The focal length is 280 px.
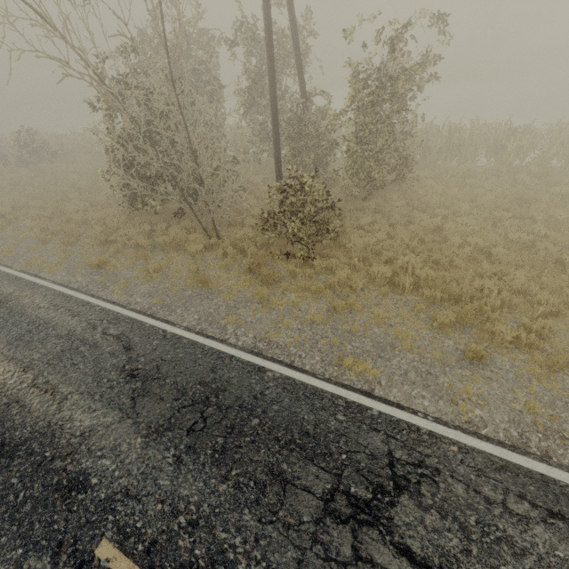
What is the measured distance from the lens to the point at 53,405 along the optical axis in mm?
5848

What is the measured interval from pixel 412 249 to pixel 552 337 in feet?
13.7

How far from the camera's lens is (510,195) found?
431 inches

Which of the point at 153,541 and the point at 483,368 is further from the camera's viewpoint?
the point at 483,368

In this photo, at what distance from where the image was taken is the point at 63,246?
11.2m

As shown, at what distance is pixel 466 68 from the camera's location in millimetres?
33531

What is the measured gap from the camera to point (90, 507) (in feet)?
14.5

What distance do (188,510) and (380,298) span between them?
240 inches

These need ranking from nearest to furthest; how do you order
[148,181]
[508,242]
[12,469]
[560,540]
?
1. [560,540]
2. [12,469]
3. [508,242]
4. [148,181]

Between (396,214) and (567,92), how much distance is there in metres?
28.7

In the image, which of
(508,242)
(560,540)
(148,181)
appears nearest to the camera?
(560,540)

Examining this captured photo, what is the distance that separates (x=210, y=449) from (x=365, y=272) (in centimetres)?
632

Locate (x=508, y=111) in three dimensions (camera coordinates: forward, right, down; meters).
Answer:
(22.16, 17.41, -13.47)

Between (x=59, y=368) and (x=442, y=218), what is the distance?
12.5 meters

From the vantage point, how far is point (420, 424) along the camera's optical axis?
498 cm

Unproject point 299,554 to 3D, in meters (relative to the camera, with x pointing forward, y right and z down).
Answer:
(3.79, 0.20, 3.60)

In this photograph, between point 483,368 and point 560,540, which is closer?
point 560,540

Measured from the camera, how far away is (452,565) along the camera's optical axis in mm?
3590

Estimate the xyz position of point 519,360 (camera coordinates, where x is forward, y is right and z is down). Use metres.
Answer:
(5.90, 4.88, 1.58)

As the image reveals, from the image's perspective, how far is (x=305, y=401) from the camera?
5.48 metres

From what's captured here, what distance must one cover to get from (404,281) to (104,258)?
1017cm

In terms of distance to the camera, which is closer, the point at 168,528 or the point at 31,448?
the point at 168,528

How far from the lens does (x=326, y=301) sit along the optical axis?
7.77 meters
